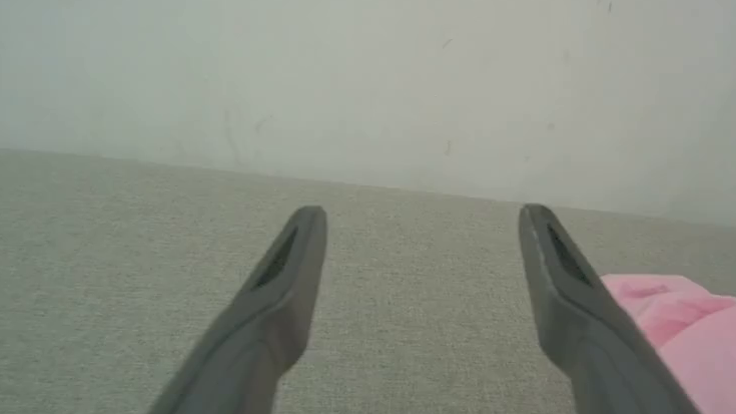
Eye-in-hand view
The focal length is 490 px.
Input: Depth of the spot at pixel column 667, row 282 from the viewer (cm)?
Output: The depth is 31.1 cm.
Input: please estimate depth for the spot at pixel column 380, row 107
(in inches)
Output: 23.1 in.
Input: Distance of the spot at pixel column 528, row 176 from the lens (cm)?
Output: That's 63.4 cm.
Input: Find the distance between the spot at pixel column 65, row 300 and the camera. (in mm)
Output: 300 mm or so.
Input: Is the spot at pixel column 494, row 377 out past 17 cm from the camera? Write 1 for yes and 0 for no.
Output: 1
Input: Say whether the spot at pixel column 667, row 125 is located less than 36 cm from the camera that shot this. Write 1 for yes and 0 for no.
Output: 0
